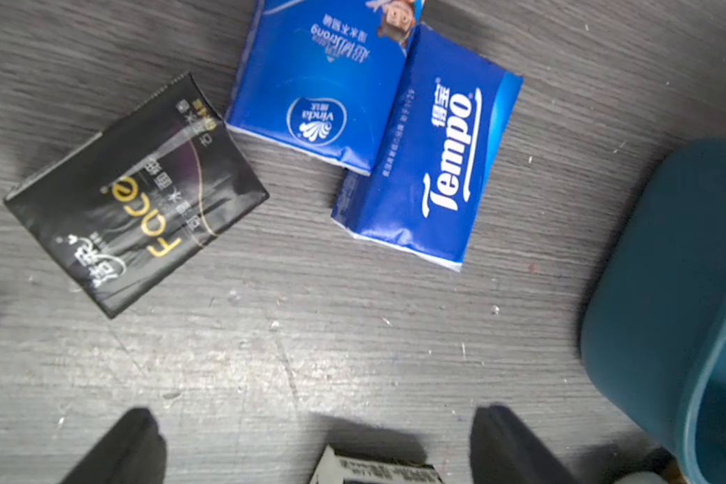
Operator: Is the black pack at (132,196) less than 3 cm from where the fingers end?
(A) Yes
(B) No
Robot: (B)
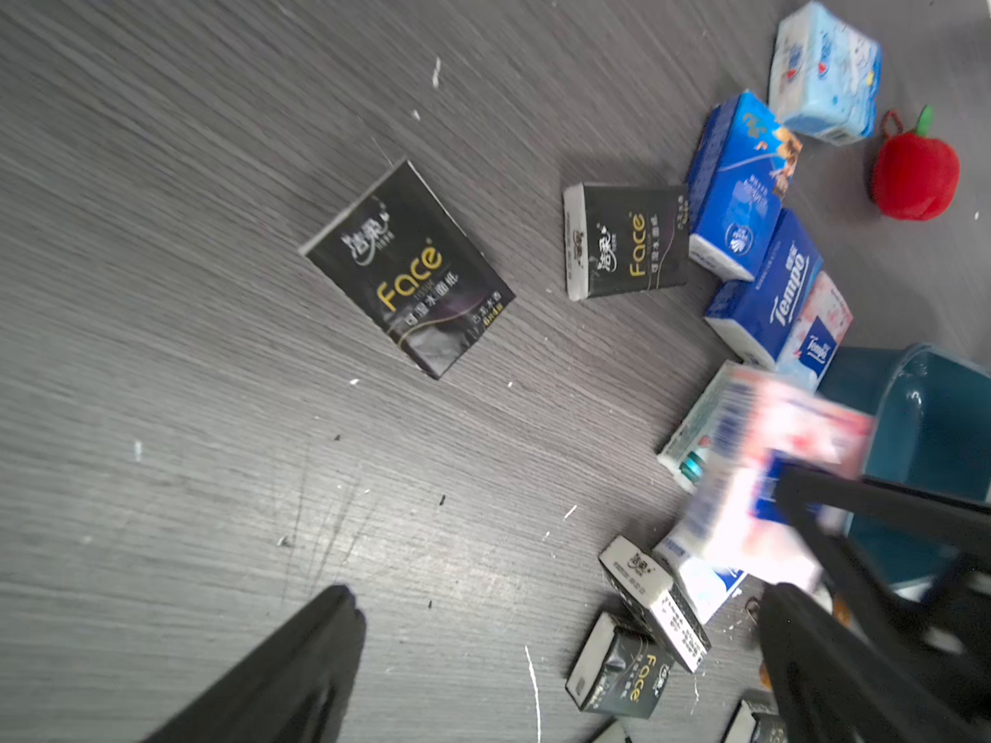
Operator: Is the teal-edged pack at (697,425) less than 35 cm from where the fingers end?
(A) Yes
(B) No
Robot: (A)
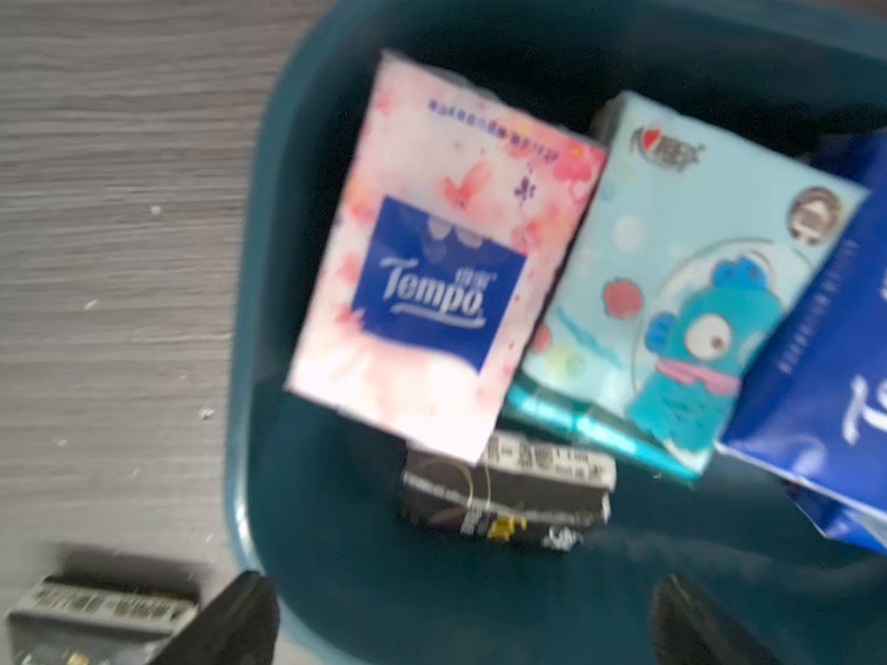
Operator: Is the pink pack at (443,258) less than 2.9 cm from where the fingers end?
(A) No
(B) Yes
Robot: (A)
